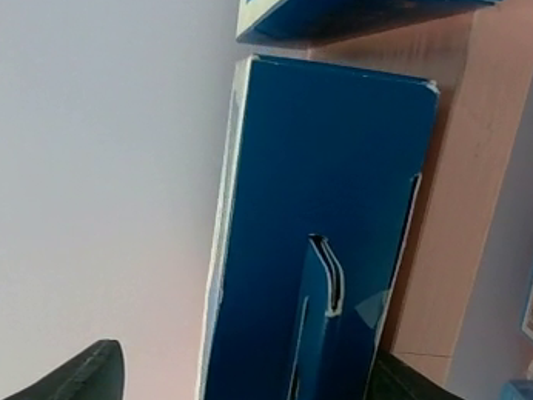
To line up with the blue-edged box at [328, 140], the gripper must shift right.
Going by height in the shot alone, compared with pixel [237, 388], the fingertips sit higher.
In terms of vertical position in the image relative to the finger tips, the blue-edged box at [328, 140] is further up.
